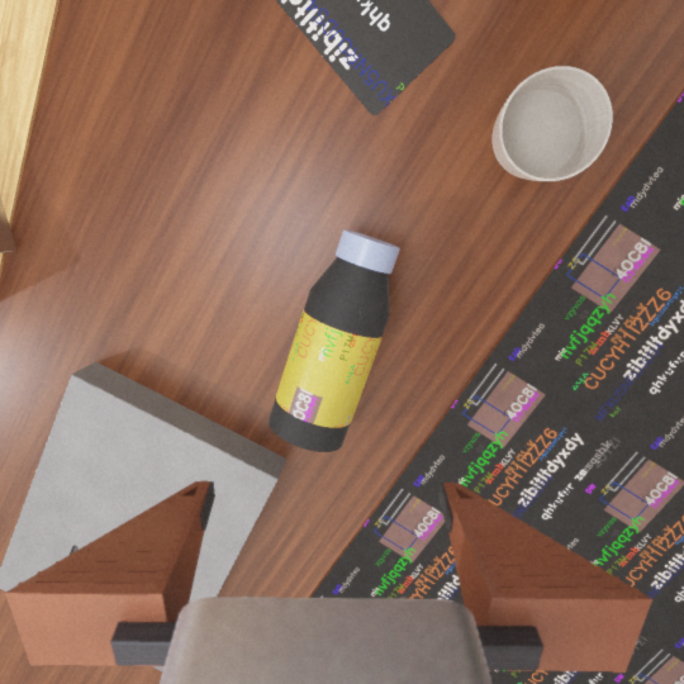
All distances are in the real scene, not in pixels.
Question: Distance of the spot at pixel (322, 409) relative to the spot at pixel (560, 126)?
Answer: roughly 18.3 centimeters

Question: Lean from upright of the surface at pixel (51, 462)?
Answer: roughly 90°

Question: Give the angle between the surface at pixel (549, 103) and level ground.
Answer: roughly 0°

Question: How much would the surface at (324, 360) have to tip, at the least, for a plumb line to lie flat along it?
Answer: roughly 84°

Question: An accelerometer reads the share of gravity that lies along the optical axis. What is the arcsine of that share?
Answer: roughly 75°

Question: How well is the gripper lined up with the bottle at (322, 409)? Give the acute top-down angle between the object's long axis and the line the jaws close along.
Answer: roughly 72°

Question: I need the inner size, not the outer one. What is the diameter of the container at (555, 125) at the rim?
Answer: roughly 4.6 centimeters

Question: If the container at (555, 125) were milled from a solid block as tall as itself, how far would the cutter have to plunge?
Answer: roughly 3.0 centimeters

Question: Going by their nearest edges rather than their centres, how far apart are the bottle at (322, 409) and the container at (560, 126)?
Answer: roughly 6.2 centimeters

